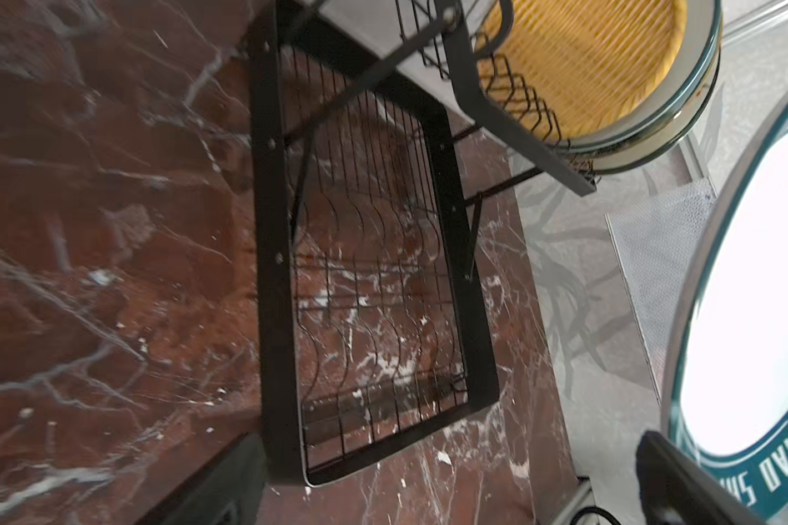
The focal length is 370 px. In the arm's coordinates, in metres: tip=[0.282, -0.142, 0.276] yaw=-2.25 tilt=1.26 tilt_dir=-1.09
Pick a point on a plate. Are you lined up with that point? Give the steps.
Plate: at (784, 268)
Going straight down, the gripper lands at: (119, 486)
Error right in the picture: about 0.137 m
Error up in the picture: about 0.077 m
Picture right, in the arm's axes = (cos(yaw), sin(yaw)) = (cos(-2.25), sin(-2.25)) = (-0.628, -0.778)
Picture up, in the arm's axes = (-sin(yaw), cos(yaw)) = (0.778, -0.628)
Move = error right * picture right + error up * picture up = 0.137 * (-0.628, -0.778) + 0.077 * (0.778, -0.628) = (-0.026, -0.155) m
Target = tip + move = (0.282, -0.142) + (-0.026, -0.155) = (0.256, -0.297) m
Distance to move = sqrt((-0.026)^2 + (-0.155)^2) = 0.157 m
Lined up (within 0.02 m)? 0.157 >= 0.02, so no
